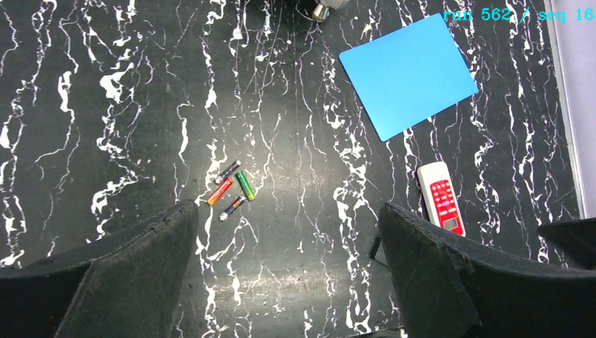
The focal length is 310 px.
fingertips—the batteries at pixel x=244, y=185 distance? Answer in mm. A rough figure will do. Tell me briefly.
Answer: Close to 272 mm.
